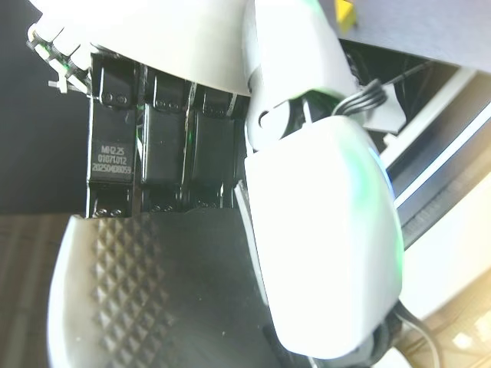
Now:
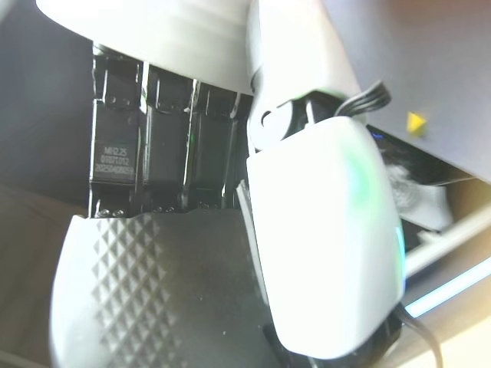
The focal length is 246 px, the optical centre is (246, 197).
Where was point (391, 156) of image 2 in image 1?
hidden
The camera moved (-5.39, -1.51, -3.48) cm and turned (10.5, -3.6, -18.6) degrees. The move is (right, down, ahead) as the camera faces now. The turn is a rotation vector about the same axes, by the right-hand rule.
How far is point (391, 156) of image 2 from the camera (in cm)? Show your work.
In image 1: hidden, so can't triangulate
Estimated depth ≈ 93.4 cm
